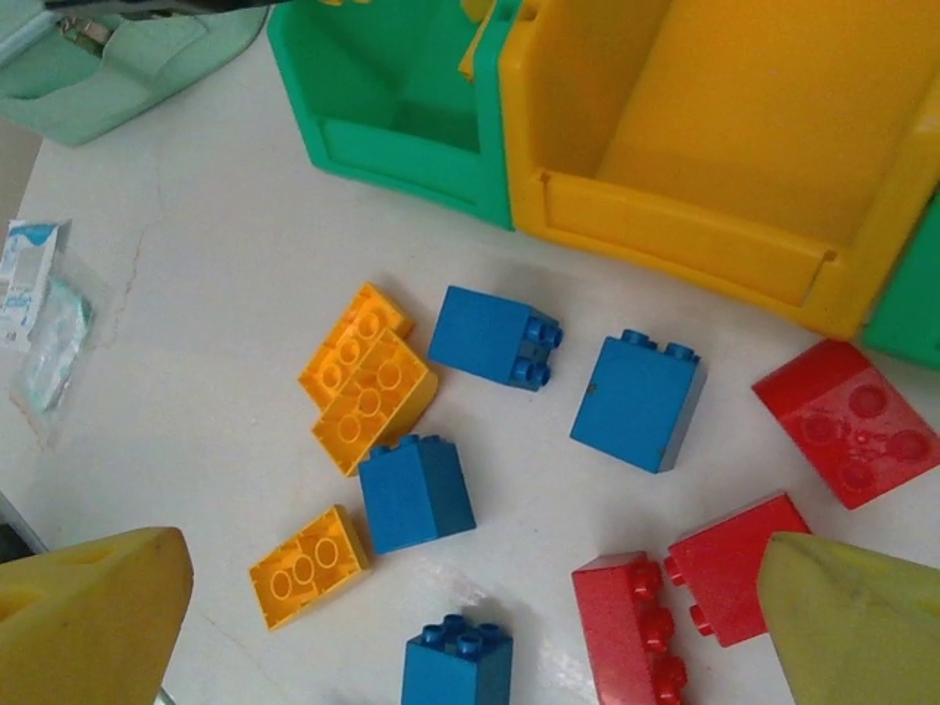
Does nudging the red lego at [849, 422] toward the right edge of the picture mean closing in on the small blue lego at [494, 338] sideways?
No
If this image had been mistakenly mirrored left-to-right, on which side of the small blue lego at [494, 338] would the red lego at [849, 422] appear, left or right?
Left
